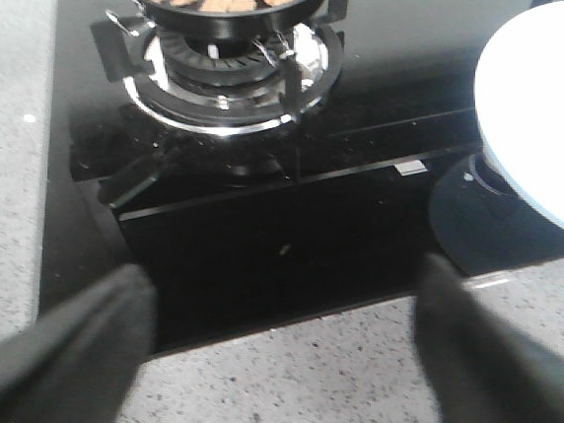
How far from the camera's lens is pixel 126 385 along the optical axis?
96 millimetres

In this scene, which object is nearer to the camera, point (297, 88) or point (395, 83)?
point (297, 88)

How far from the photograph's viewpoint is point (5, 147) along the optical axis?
366mm

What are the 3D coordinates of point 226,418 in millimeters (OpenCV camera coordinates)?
(-28, 103, 247)

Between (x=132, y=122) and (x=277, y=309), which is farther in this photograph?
(x=132, y=122)

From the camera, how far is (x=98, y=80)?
1.333ft

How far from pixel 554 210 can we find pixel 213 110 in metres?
0.234

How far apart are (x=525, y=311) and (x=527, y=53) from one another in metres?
0.162

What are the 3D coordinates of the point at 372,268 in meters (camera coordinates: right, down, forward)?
(0.055, 0.035, 0.294)

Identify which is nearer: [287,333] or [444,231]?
[287,333]

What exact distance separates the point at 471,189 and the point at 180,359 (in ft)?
0.707

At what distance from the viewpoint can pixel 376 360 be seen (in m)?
0.263

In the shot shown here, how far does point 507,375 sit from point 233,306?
218mm

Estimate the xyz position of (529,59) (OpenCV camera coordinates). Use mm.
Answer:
(159, -97, 306)

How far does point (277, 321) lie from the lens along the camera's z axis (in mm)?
275

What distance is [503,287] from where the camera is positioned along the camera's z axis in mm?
285

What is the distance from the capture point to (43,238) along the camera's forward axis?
0.313 metres

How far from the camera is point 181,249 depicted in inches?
11.97

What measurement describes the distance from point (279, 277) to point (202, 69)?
17.1 centimetres

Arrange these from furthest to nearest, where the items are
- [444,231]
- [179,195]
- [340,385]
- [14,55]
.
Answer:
[14,55] > [179,195] > [444,231] > [340,385]

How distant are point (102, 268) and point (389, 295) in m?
0.173

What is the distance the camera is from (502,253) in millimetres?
297

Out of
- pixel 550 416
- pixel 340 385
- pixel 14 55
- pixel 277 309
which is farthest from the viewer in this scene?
pixel 14 55
